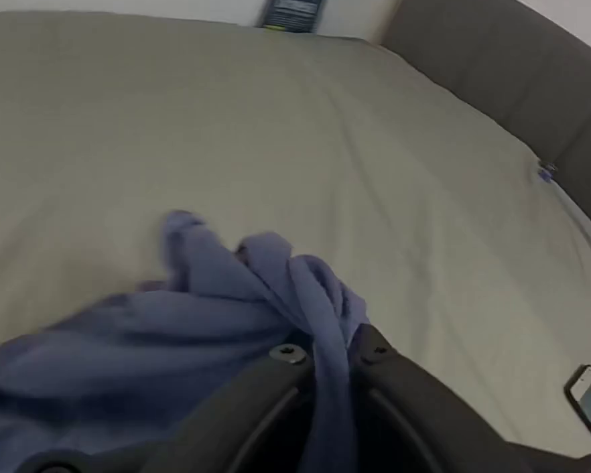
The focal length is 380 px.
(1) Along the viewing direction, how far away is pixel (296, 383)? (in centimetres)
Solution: Looks like 8.6 cm.
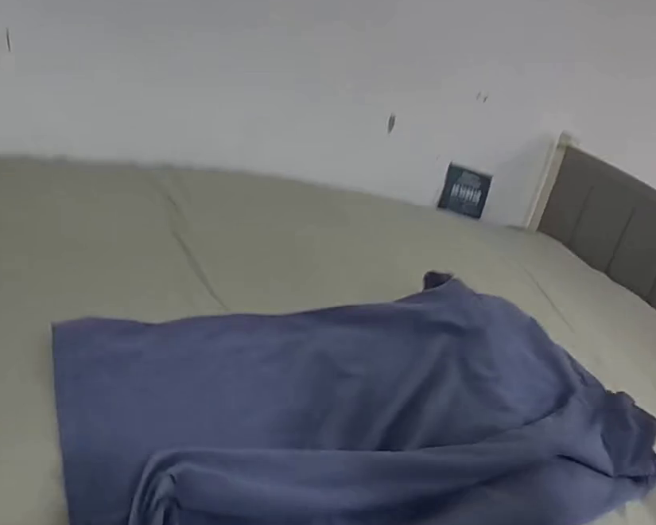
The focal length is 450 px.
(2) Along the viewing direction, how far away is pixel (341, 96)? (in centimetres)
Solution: Looks like 115.5 cm.
